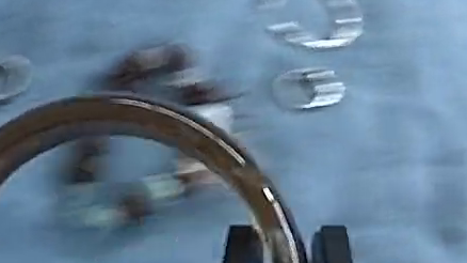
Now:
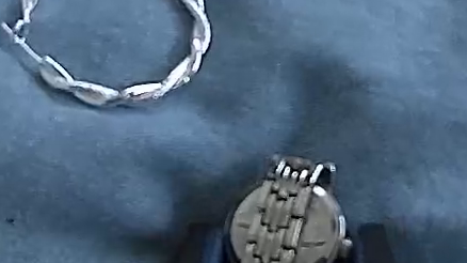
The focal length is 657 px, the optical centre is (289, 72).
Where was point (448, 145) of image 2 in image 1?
out of view
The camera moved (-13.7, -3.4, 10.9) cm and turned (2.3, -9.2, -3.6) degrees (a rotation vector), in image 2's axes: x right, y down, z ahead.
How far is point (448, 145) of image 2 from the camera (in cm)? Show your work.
Same point in image 1: out of view, so can't triangulate
Depth ~ 13.5 cm
